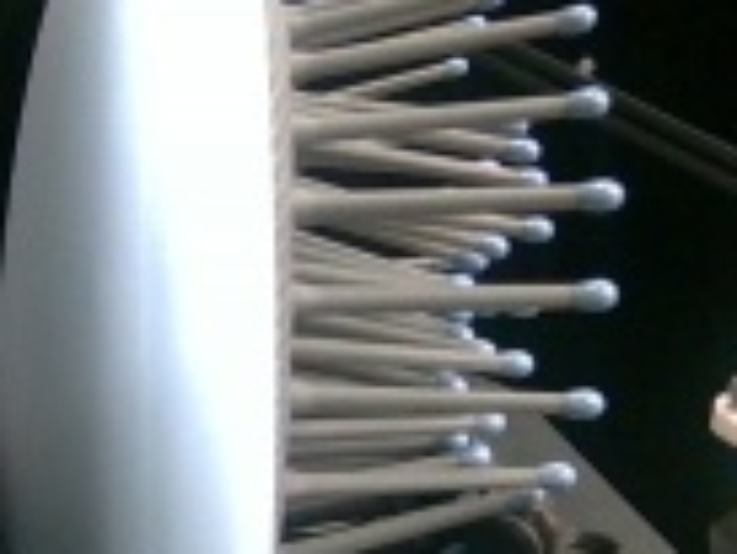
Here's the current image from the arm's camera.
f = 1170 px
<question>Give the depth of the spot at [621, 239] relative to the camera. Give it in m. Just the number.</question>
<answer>1.280</answer>
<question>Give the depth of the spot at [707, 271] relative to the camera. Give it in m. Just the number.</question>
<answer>1.264</answer>
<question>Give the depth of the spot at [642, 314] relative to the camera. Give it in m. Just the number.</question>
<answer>1.281</answer>
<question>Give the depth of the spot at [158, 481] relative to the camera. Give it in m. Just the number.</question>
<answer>0.068</answer>
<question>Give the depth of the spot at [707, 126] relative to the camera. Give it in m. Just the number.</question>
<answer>1.261</answer>
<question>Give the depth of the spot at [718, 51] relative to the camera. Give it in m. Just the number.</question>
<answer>1.260</answer>
